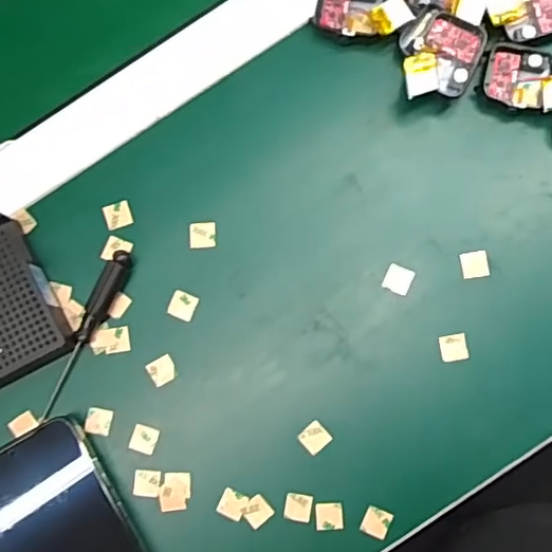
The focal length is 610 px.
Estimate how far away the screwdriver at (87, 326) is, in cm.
36.7
